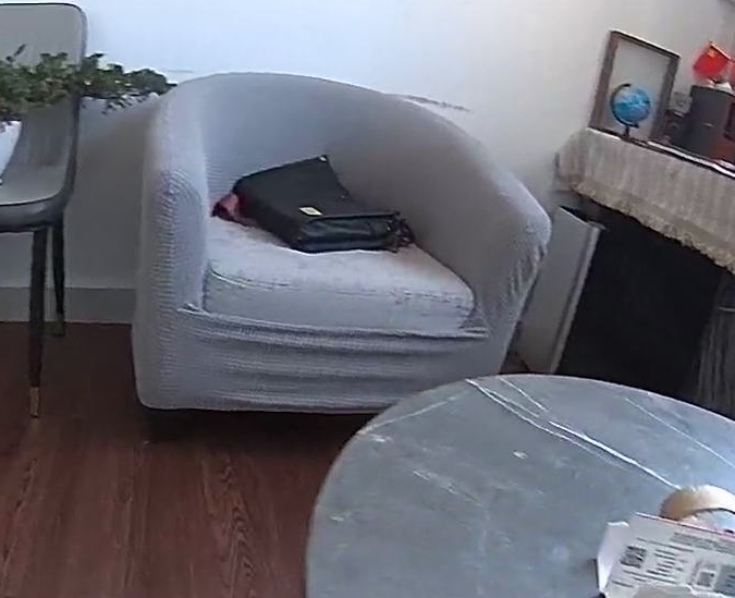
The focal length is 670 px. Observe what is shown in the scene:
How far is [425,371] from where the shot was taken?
1222 mm

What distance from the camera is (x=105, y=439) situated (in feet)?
3.90

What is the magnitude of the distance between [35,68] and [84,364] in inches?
26.84

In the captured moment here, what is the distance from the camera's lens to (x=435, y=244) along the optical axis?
53.05 inches

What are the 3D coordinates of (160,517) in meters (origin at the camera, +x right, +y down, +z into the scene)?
(-0.339, 0.345, 1.007)

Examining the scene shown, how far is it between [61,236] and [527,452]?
1391mm

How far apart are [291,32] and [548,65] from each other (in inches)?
26.69

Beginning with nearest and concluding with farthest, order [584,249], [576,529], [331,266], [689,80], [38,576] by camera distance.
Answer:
[576,529]
[38,576]
[331,266]
[584,249]
[689,80]

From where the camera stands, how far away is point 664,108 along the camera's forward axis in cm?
178.1

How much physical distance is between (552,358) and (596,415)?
1318mm

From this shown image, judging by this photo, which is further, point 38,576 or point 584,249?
point 584,249

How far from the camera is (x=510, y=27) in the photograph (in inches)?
64.83

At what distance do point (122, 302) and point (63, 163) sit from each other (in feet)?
1.43

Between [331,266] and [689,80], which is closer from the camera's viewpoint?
[331,266]

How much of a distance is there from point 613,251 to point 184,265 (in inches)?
42.68

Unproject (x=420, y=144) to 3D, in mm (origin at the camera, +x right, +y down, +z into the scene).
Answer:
(114, -341, 1435)

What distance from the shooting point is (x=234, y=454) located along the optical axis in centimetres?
121.6

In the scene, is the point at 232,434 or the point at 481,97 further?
the point at 481,97

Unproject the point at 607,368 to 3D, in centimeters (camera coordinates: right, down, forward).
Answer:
(65.3, 17.0, 174.4)

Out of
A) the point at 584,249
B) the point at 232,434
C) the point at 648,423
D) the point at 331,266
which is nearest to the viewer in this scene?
the point at 648,423

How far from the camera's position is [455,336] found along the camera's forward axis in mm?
1208

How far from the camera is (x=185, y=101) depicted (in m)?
1.24

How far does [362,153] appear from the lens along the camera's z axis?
1513mm
